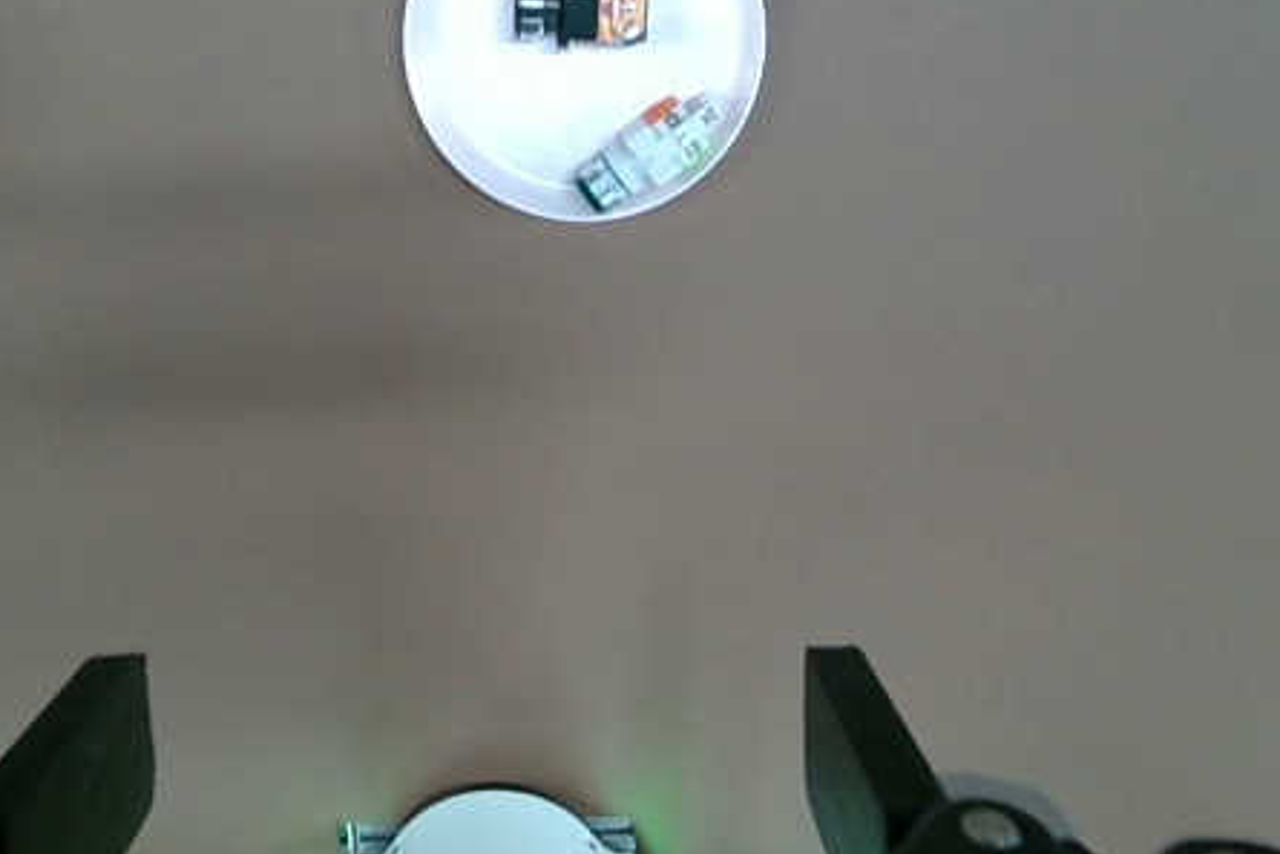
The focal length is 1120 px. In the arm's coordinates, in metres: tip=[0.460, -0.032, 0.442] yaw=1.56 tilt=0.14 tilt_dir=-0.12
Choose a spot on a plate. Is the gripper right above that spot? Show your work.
Plate: pixel (516, 110)
Spot straight below the gripper: (533, 170)
Gap right in the picture: about -0.009 m
Gap up in the picture: about 0.032 m
Picture right, in the arm's axes = (cos(yaw), sin(yaw)) = (cos(1.56), sin(1.56)) = (0.011, 1.000)
Picture up, in the arm's axes = (-sin(yaw), cos(yaw)) = (-1.000, 0.011)
Move = gap right * picture right + gap up * picture up = -0.009 * (0.011, 1.000) + 0.032 * (-1.000, 0.011) = (-0.032, -0.009) m
New position = tip + move = (0.460, -0.032) + (-0.032, -0.009) = (0.428, -0.041) m
Distance to move = sqrt((-0.032)^2 + (-0.009)^2) = 0.033 m
Lined up (within 0.02 m)? 0.033 >= 0.02, so no
